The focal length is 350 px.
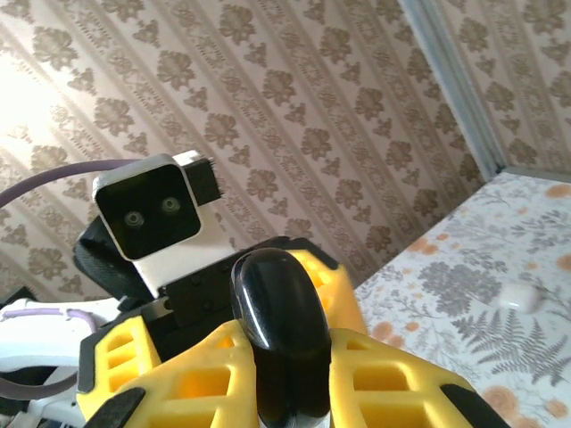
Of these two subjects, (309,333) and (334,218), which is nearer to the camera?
(309,333)

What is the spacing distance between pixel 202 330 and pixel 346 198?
631 millimetres

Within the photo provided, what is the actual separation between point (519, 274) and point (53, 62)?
2.763ft

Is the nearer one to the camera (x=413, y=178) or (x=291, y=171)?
(x=291, y=171)

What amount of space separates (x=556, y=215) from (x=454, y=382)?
67.1 cm

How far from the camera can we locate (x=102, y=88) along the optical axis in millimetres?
617

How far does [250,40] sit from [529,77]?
1.665 feet

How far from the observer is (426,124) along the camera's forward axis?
30.48 inches

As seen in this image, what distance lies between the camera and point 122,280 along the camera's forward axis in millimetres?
239

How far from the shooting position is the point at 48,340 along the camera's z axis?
0.331m

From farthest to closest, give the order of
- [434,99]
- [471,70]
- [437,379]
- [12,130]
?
[434,99] > [471,70] > [12,130] > [437,379]

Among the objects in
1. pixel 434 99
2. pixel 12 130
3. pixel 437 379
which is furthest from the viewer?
pixel 434 99

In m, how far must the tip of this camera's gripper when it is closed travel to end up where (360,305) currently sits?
0.637

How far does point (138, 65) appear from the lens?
621 millimetres

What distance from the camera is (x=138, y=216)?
0.539 feet

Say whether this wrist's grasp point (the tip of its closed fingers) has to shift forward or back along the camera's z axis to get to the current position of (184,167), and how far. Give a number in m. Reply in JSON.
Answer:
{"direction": "forward", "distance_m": 0.088}

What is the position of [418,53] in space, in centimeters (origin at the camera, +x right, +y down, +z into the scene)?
(27.6, -33.8, 73.0)

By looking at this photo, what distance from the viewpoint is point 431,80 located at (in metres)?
0.751

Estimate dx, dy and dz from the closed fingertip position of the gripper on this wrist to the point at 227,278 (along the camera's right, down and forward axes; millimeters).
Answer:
(-32, -2, 88)

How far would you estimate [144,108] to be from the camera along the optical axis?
0.640 meters

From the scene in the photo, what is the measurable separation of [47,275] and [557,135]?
100.5cm

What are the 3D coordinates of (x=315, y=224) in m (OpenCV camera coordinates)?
(0.060, 0.023, 0.775)

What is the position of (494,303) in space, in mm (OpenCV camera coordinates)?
(313, 136, 522)

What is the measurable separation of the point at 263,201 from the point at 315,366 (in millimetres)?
663

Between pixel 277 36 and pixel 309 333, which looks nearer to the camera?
pixel 309 333

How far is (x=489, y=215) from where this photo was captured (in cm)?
68.2

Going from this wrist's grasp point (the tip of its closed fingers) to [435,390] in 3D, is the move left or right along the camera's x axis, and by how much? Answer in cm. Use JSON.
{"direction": "right", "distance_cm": 2.5}
